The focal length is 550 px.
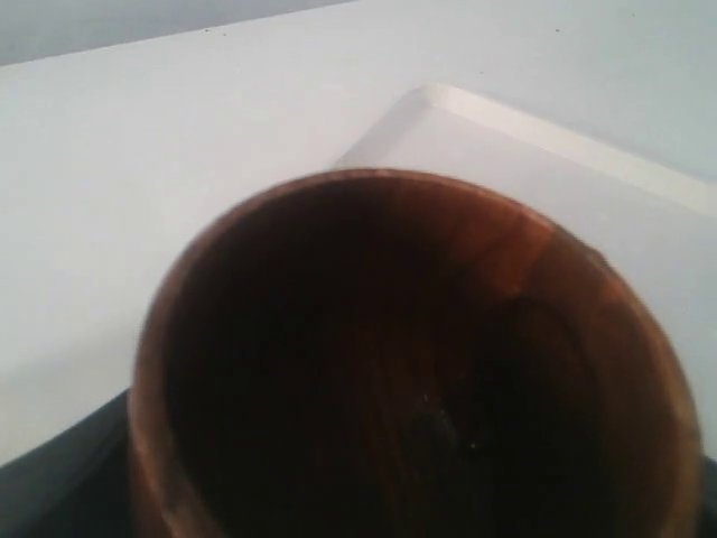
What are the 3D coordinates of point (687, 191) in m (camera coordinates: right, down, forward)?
(0.186, -0.030, 0.315)

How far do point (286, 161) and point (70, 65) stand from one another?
18.1cm

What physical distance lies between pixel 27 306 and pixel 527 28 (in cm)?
41.5

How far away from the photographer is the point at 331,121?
35.5cm

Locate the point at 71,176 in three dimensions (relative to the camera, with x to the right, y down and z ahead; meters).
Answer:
(-0.157, -0.037, 0.305)

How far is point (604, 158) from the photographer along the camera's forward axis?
327mm

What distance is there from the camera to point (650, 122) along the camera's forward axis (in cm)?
37.6

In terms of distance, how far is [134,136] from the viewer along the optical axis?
1.095 feet

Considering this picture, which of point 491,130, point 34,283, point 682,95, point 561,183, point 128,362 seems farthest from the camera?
point 682,95

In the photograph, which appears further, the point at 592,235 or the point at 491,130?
the point at 491,130

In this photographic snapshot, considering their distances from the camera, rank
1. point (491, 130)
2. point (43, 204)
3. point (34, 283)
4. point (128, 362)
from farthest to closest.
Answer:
point (491, 130) → point (43, 204) → point (34, 283) → point (128, 362)

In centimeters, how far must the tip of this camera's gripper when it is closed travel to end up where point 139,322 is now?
15.8

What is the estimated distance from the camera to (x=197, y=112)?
0.354 m

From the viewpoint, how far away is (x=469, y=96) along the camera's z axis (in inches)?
14.07

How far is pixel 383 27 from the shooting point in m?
0.451

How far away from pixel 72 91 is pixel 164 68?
0.061 metres

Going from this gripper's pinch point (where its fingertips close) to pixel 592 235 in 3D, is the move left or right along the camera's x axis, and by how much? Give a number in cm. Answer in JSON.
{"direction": "right", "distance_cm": 12.1}

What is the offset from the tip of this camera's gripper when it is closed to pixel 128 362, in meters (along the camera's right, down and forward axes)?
(-0.097, 0.017, 0.111)

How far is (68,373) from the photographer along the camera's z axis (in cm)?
22.6

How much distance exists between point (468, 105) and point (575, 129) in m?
0.073

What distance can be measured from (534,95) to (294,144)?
178mm

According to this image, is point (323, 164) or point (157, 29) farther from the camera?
point (157, 29)

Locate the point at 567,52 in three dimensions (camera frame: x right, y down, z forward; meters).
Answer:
(0.166, -0.152, 0.439)

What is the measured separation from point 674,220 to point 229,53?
31.4cm

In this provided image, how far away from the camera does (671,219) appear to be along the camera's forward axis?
304 mm

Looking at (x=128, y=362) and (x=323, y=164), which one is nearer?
(x=128, y=362)
